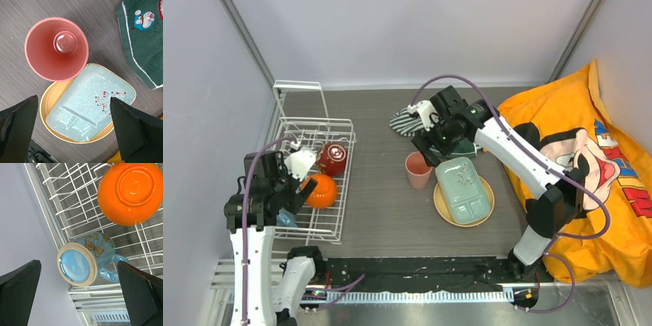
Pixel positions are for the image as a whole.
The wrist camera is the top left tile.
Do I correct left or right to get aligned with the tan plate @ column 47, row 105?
Left

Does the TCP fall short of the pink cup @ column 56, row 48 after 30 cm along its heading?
No

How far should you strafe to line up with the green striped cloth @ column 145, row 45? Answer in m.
0.133 m to the right

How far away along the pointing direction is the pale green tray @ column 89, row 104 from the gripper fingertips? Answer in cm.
8.7 cm

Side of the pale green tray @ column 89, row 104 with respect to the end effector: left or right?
Right

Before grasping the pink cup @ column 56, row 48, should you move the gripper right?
No

